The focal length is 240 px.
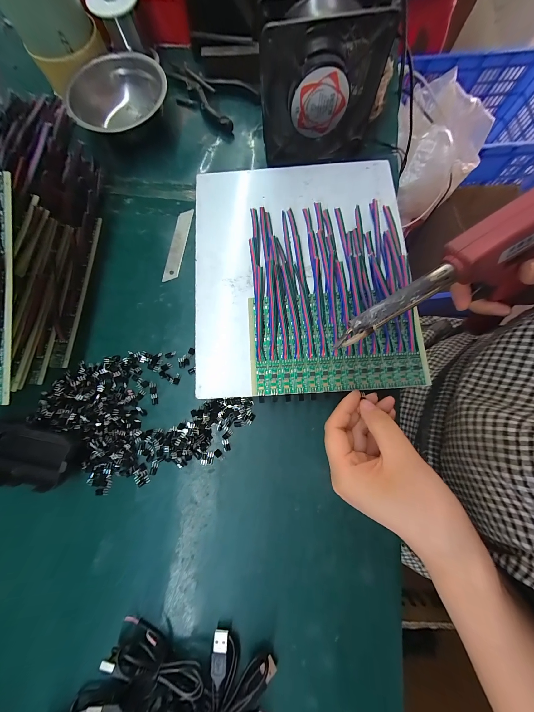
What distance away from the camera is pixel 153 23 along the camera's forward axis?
0.343m

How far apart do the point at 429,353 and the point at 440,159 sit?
0.445 meters

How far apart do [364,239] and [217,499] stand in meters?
0.305

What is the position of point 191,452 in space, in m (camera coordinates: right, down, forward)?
(-0.077, 0.098, 0.242)

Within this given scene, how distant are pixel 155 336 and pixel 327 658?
1.148 feet

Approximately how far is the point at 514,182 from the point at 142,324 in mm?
1288

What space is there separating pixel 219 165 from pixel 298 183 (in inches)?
4.95

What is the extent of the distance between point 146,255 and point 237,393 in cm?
21.6

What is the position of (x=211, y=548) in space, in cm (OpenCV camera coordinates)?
(-5.3, 18.6, 22.9)

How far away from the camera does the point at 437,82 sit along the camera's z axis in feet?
1.736

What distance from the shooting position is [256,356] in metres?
0.230

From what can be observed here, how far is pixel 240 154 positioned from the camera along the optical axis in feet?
1.051

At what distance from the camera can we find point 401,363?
0.225 metres

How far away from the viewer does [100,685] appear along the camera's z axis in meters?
0.205

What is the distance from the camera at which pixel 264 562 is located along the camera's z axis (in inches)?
8.92

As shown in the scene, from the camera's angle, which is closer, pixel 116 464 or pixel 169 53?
pixel 116 464

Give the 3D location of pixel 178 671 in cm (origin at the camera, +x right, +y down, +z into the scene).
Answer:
(-7.4, 26.5, 19.9)

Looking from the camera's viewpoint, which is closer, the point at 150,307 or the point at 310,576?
the point at 310,576

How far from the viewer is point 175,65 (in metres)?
0.339

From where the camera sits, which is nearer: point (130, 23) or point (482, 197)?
point (130, 23)

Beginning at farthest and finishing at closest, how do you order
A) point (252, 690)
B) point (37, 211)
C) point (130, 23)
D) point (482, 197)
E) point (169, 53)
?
point (482, 197) > point (169, 53) > point (130, 23) > point (37, 211) > point (252, 690)

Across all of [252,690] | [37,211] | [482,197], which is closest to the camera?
[252,690]

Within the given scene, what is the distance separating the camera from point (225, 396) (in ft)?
0.740
